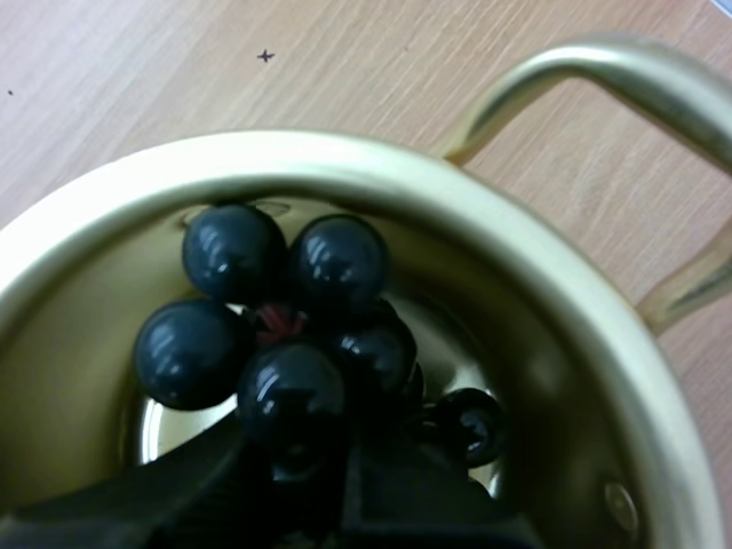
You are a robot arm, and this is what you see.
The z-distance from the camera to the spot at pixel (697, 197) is 14.9 cm.
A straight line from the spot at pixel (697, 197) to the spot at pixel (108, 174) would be 17.4 cm long.
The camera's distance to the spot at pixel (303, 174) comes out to 8.2 cm.
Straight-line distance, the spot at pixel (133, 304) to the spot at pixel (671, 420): 12.1 cm.
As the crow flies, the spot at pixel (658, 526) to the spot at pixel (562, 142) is 11.8 cm.
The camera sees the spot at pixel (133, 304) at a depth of 11.5 cm.
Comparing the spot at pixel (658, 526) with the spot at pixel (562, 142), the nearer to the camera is the spot at pixel (658, 526).
